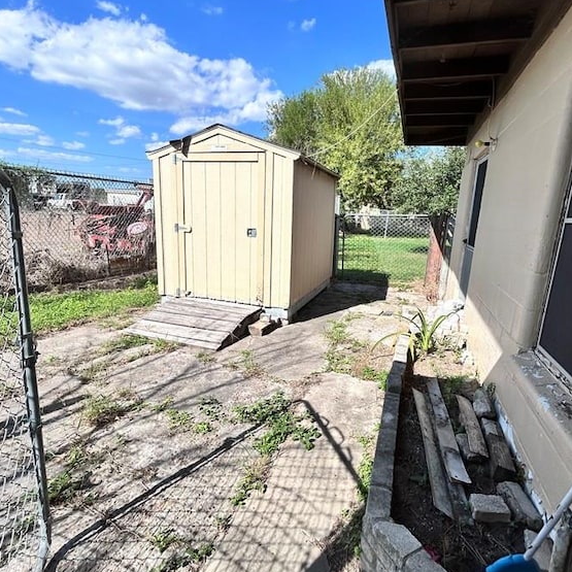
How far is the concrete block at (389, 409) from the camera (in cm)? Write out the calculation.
Edges: (392, 393), (388, 429)
Real size: about 26.4 cm
Apparent size = sqrt((392 - 388)^2 + (429 - 393)^2) = 36 px
Focal length: about 370 px
Depth = focal length * real size / apparent size = 370 * 26.4 / 36 = 271.3 cm
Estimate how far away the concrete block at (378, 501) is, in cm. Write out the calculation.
Edges: (376, 483), (373, 523)
Real size: about 19.7 cm
Apparent size = sqrt((376 - 373)^2 + (523 - 483)^2) = 40 px
Depth = focal length * real size / apparent size = 370 * 19.7 / 40 = 182.2 cm
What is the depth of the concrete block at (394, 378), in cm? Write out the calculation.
Edges: (399, 362), (392, 394)
Real size: about 28.0 cm
Apparent size = sqrt((399 - 392)^2 + (394 - 362)^2) = 33 px
Depth = focal length * real size / apparent size = 370 * 28.0 / 33 = 313.9 cm
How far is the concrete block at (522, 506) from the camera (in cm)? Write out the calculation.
Edges: (504, 481), (537, 530)
Real size: about 31.1 cm
Apparent size = sqrt((537 - 504)^2 + (530 - 481)^2) = 59 px
Depth = focal length * real size / apparent size = 370 * 31.1 / 59 = 195.0 cm
